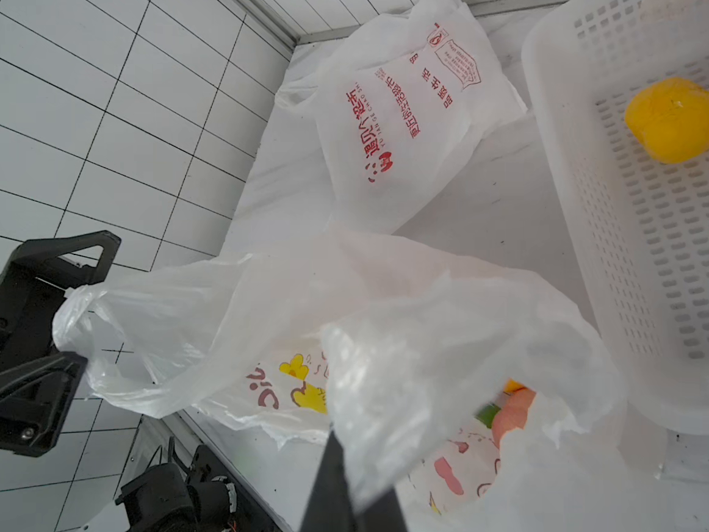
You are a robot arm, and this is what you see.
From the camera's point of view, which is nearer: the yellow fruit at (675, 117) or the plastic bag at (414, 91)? the yellow fruit
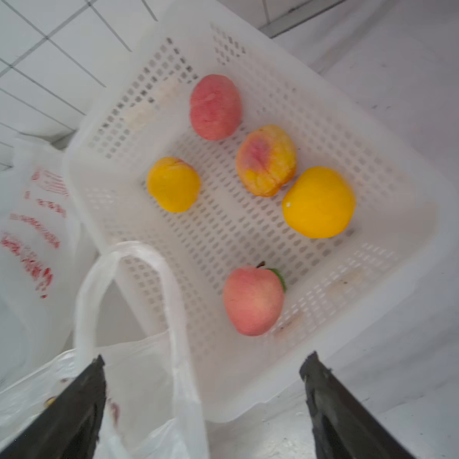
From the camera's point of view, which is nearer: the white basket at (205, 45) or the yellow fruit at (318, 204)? the yellow fruit
